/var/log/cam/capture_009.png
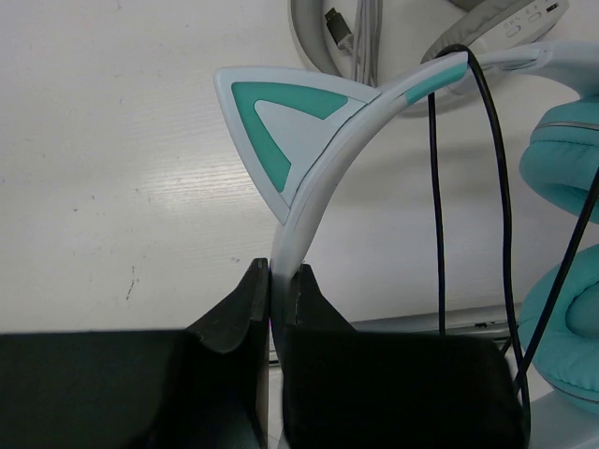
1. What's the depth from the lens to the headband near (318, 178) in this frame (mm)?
118 mm or so.
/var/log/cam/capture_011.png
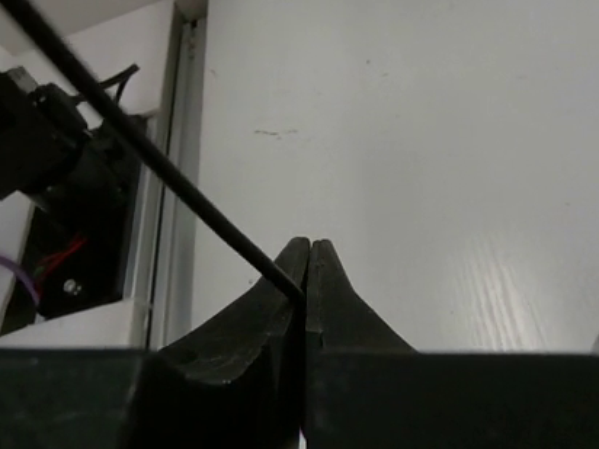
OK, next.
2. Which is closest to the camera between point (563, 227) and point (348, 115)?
Point (563, 227) is nearer the lens.
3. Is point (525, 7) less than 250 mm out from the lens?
No.
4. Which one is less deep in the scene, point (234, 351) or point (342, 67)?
Point (234, 351) is closer.
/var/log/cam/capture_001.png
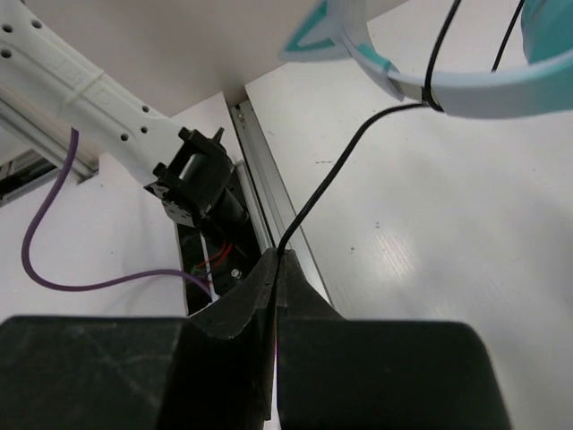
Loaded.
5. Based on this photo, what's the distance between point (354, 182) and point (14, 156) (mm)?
Straight line: 805 mm.
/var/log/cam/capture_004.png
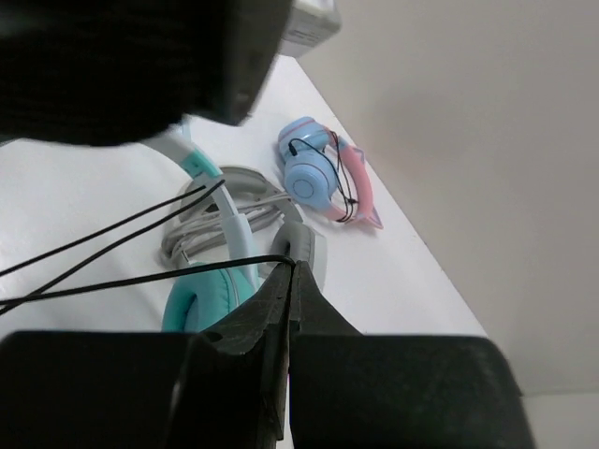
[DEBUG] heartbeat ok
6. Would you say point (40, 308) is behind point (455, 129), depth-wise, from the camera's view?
No.
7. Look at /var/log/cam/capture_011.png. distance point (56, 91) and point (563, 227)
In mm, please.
347 mm or so.
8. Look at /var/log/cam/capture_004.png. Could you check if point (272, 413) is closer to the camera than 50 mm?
No.
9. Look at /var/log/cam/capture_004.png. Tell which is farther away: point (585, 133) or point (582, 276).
Point (582, 276) is the more distant one.
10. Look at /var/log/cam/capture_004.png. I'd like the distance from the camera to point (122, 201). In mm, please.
419 mm or so.
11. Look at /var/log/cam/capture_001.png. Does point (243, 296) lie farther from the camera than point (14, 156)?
No.
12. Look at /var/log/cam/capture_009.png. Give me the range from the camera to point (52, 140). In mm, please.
Somewhere near 402 mm.
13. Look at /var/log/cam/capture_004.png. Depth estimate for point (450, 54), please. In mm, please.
I'd estimate 589 mm.
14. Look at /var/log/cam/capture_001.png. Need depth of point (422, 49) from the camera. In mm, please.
541 mm or so.
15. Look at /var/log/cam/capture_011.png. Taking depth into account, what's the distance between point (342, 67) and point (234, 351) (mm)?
Looks like 446 mm.
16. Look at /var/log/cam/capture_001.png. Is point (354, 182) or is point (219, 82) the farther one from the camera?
Point (219, 82) sits farther back.
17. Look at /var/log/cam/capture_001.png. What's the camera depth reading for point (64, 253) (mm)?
About 561 mm.
